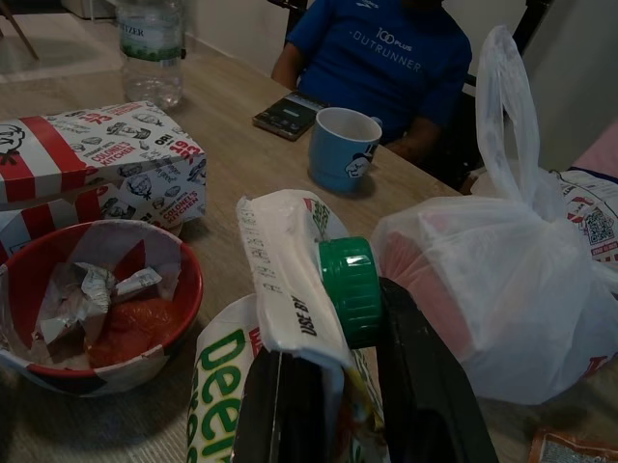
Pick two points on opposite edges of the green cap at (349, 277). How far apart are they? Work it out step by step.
True span ≈ 2.6 cm
Edge pixels: (341, 238), (365, 346)
Span in the image = √((365 − 341)² + (346 − 238)²) = 111 px
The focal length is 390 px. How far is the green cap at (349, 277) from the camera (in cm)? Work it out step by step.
Depth = focal length × true span / span in the image = 390 × 2.6 / 111 = 9.1 cm
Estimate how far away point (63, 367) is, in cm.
25.1
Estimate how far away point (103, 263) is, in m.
0.302
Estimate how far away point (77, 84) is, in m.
0.574
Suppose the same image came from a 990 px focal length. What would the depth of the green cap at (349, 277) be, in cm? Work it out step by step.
Depth = focal length × true span / span in the image = 990 × 2.6 / 111 = 23.2 cm
